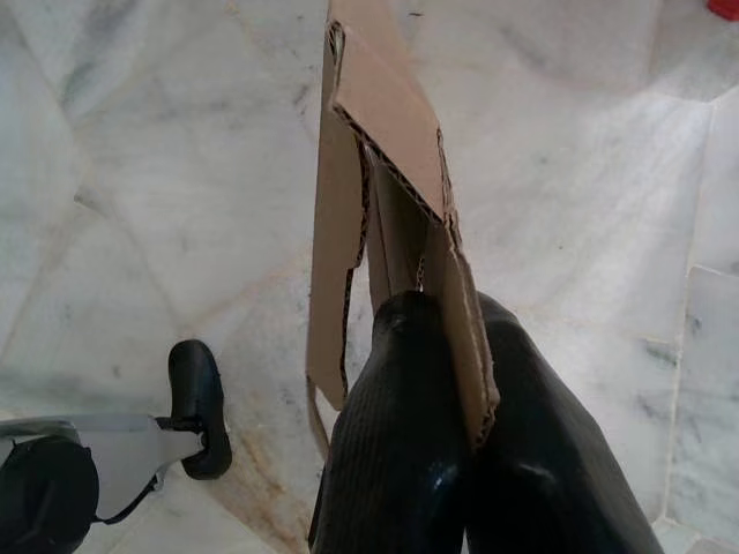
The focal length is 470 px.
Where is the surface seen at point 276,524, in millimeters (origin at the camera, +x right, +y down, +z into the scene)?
(-134, 354, 656)

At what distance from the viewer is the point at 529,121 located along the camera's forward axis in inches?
25.64

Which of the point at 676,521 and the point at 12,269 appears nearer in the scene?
the point at 676,521

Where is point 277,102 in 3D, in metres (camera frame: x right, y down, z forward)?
(-0.140, -0.259, 0.697)

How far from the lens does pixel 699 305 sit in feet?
2.008

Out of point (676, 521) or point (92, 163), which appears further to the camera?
point (92, 163)

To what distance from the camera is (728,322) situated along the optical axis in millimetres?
608

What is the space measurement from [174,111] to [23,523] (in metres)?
0.584

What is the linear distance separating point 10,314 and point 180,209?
1.080 feet

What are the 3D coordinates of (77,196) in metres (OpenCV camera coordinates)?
(-0.465, -0.123, 0.734)

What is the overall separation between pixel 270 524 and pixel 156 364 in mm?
287

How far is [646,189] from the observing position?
0.629 metres

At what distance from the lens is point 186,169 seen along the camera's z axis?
711 mm

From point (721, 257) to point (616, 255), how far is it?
0.133 metres

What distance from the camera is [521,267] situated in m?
0.641

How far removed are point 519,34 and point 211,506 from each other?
2.661ft

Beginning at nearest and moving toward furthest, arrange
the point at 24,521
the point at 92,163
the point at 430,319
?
the point at 430,319 < the point at 24,521 < the point at 92,163

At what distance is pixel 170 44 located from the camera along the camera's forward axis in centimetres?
72.6

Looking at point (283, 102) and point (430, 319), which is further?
point (283, 102)

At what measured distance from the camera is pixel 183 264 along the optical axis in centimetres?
70.2

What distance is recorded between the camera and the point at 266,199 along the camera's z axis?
691mm

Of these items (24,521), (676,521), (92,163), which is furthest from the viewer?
(92,163)

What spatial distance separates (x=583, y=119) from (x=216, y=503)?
29.74 inches
